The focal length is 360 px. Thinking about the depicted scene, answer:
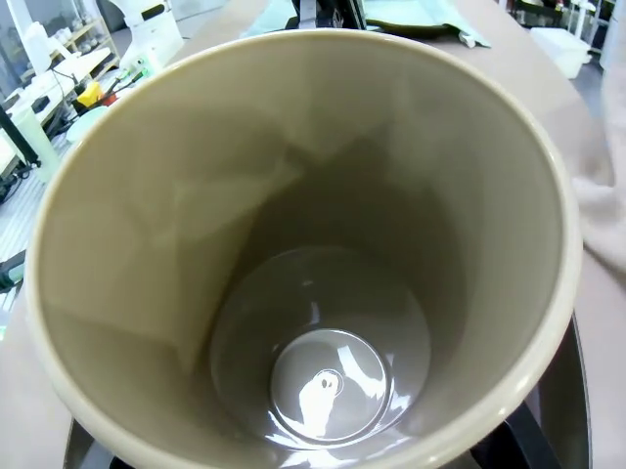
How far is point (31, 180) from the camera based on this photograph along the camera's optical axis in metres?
0.62

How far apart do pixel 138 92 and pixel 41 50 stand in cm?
103.3

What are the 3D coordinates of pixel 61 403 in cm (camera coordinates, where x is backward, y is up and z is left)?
(-19.1, -11.7, 18.7)

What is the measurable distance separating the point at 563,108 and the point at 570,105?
0.058 feet

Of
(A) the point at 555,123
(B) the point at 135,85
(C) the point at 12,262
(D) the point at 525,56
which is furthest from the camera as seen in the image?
(B) the point at 135,85

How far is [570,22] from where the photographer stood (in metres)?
1.88

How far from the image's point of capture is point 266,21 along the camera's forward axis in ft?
1.60

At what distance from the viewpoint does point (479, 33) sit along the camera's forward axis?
16.40 inches

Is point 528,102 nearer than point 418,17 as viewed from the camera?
Yes

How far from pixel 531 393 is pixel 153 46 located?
0.91m

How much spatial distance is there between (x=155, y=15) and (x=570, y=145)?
0.83 m

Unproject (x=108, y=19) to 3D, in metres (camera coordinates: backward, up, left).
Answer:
(-3.742, 3.233, 3.016)

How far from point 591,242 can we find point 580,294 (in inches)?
1.86

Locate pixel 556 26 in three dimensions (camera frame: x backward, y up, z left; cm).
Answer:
(-193.5, 168.7, -186.2)

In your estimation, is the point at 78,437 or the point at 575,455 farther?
the point at 78,437

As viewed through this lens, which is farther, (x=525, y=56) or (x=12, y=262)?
(x=12, y=262)

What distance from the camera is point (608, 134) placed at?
0.870 ft

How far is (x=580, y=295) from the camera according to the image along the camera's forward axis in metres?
0.19

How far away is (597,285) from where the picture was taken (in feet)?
0.62

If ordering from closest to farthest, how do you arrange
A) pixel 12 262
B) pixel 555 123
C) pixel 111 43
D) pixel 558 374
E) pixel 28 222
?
pixel 558 374, pixel 555 123, pixel 12 262, pixel 28 222, pixel 111 43

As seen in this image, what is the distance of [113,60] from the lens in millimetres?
2726

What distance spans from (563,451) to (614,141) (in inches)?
11.96

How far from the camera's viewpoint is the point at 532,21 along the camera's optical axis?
207.6 centimetres
